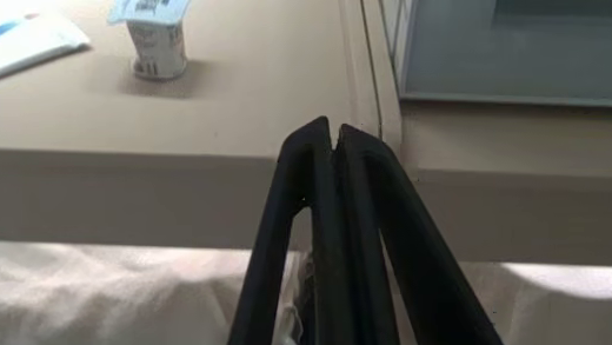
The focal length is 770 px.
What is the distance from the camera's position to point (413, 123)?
2.000 ft

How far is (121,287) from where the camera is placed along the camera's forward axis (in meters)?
0.851

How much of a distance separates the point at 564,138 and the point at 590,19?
0.092 m

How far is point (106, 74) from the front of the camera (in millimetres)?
644

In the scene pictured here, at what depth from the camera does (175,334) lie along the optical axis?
2.763 feet

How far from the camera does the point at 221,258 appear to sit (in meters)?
0.861

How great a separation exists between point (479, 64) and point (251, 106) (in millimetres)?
181

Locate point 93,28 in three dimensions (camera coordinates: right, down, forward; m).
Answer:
(-0.200, -0.134, 0.707)

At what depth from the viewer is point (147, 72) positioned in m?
0.637

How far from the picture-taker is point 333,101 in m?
0.625

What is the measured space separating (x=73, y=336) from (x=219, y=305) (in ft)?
0.560

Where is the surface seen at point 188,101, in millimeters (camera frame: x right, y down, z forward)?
(-96, -57, 617)

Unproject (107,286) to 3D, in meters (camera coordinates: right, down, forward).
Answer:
(-0.226, 0.130, 0.854)

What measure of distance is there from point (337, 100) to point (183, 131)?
0.131 meters

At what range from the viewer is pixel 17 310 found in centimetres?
84.7

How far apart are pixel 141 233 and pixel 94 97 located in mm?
118

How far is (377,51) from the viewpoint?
652 mm

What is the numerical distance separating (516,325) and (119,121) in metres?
0.502
